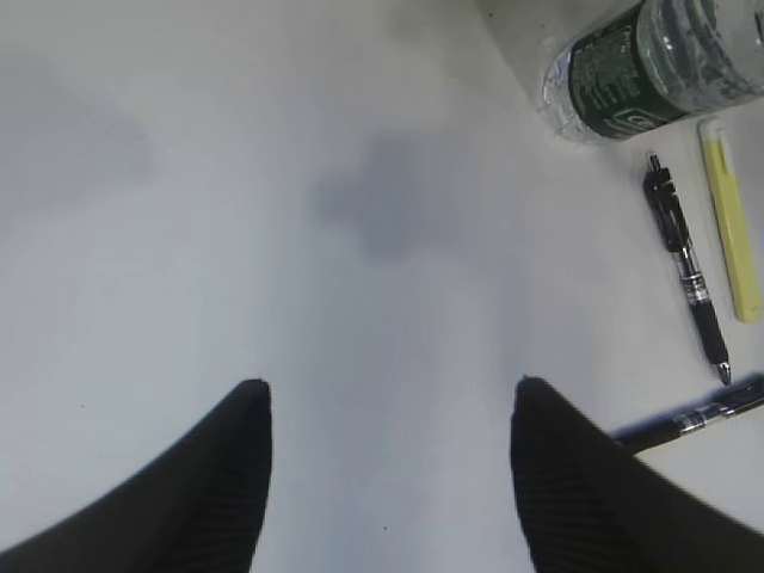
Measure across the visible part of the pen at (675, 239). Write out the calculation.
True size ≈ 14.4 cm
Opposite edges: (649, 159), (724, 385)
Apparent size = √((724 - 649)² + (385 - 159)²) = 238 px
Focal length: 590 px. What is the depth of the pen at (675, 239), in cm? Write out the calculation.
Distance = focal length × true size / apparent size = 590 × 14.4 / 238 = 35.7 cm
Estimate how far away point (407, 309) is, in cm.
30.6
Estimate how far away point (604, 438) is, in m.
0.094
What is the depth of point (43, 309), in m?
0.258
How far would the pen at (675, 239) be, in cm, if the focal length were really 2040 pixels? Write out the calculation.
Distance = focal length × true size / apparent size = 2040 × 14.4 / 238 = 123.4 cm
